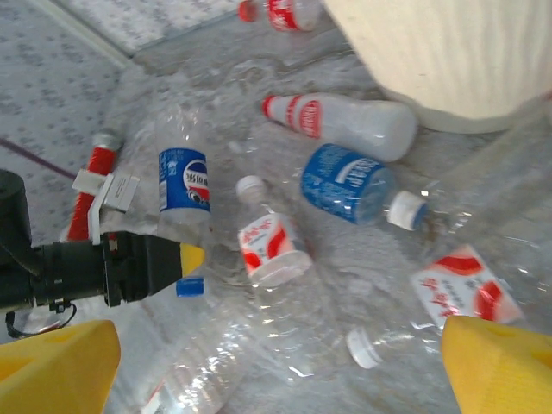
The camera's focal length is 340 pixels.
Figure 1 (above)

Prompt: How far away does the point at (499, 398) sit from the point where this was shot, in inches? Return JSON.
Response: {"result_in": 2.8}

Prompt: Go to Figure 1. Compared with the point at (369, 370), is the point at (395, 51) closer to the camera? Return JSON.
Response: {"result": true}

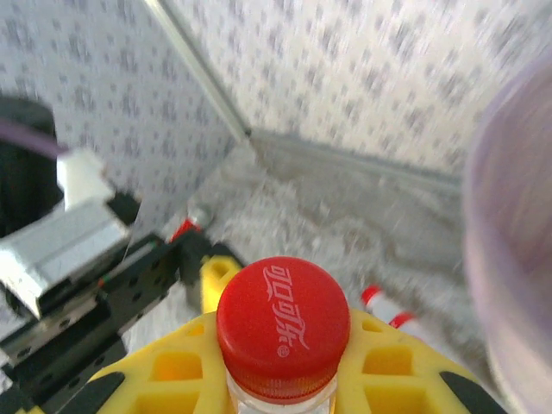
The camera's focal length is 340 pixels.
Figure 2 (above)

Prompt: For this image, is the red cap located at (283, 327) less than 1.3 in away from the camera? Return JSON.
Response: {"result": false}

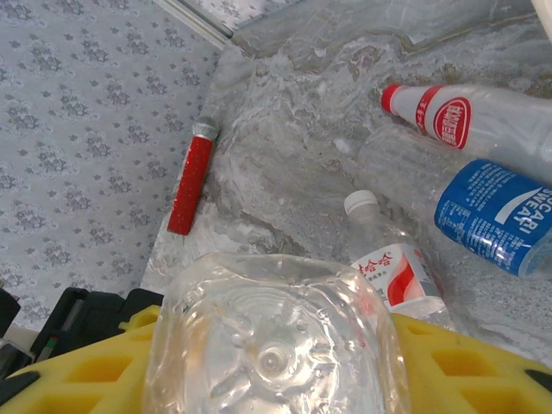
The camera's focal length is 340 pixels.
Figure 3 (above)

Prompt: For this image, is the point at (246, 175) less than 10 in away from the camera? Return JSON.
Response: {"result": false}

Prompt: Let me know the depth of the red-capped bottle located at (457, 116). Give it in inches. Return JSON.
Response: {"result_in": 10.6}

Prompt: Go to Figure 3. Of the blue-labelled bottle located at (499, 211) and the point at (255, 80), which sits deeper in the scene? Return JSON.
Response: {"result": "point at (255, 80)"}

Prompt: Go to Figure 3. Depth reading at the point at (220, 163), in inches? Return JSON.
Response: {"result_in": 24.6}

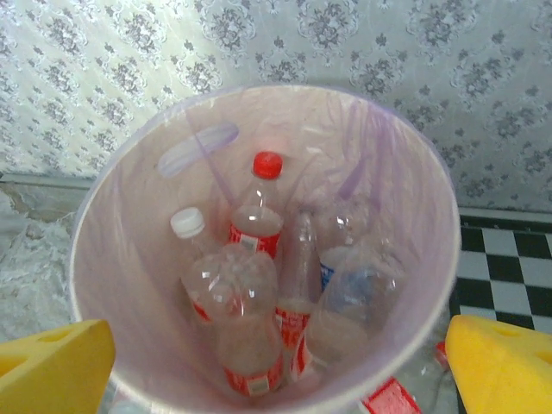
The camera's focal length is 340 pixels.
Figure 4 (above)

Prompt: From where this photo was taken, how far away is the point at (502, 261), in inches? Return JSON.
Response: {"result_in": 17.5}

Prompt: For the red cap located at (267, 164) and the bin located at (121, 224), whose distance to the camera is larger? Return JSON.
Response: {"result": "red cap"}

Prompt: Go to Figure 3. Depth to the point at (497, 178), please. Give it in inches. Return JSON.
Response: {"result_in": 9.1}

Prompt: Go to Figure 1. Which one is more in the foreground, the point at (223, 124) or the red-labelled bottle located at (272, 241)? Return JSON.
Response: {"result": "red-labelled bottle located at (272, 241)"}

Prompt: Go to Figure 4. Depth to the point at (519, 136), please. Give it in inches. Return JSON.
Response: {"result_in": 17.1}

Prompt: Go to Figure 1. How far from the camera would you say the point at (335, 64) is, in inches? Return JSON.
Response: {"result_in": 17.2}

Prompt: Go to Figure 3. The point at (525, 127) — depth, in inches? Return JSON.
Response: {"result_in": 8.9}

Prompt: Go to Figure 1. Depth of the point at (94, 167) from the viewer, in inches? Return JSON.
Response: {"result_in": 24.9}

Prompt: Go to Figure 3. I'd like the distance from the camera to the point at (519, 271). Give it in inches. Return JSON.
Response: {"result_in": 8.6}

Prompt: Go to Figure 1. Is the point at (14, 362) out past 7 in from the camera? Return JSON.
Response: {"result": false}

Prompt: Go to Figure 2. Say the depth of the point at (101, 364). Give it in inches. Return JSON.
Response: {"result_in": 7.9}

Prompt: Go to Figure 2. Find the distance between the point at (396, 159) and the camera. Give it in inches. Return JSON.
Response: {"result_in": 23.8}

